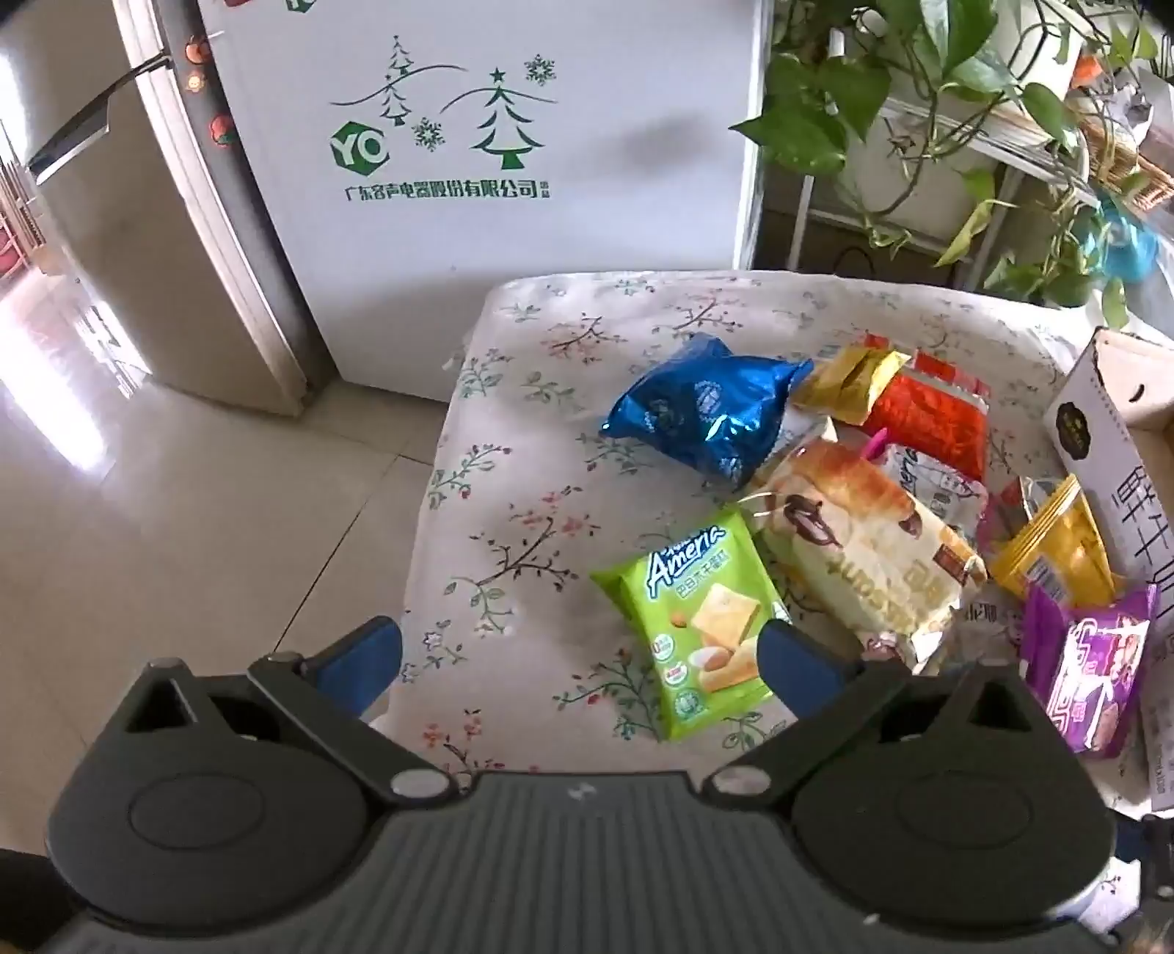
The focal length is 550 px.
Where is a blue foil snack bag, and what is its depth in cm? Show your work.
Location: (711, 405)
Edges: (645, 374), (779, 426)
Span in pixels = √((779 − 645)² + (426 − 374)²) = 144 px
Physical span ≈ 6.9 cm
Depth = focal length × physical span ÷ span in pixels = 550 × 6.9 ÷ 144 = 26.4 cm
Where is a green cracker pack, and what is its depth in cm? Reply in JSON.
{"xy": [698, 597], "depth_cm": 21.0}
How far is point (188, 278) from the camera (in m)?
0.519
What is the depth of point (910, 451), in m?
0.259
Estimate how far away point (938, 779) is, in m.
0.052
